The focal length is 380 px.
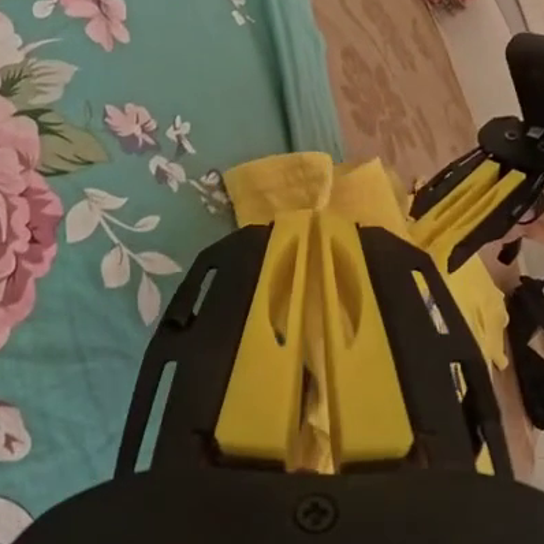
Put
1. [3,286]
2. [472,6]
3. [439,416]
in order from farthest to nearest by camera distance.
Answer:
[472,6] > [3,286] > [439,416]

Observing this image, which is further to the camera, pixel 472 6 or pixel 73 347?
pixel 472 6

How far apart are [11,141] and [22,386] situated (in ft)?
0.315

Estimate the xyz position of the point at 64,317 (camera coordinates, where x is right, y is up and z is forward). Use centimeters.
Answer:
(-8.4, -2.0, 14.6)

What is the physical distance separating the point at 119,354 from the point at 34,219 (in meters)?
0.066

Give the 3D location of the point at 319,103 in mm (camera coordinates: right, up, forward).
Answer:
(42, 157, 334)

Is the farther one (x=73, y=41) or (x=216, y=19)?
(x=216, y=19)

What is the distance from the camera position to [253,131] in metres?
0.259

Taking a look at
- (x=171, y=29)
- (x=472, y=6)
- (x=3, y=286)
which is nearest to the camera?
(x=3, y=286)

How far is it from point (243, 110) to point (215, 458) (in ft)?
0.777

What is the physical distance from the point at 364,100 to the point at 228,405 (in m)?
0.459

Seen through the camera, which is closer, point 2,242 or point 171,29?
point 2,242

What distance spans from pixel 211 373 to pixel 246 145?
0.203 metres

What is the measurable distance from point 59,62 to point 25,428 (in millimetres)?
159

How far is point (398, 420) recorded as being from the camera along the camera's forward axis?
68 millimetres

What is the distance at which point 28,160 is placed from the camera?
0.462 ft

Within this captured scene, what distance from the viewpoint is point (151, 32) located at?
19.9 cm

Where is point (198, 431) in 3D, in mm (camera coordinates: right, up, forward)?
(-14, -30, 70)

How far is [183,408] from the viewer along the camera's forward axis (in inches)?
2.87

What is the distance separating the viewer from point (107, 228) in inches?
6.57

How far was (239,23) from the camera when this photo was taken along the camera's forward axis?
26.6 cm

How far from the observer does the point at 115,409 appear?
154 mm

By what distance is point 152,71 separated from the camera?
197 millimetres
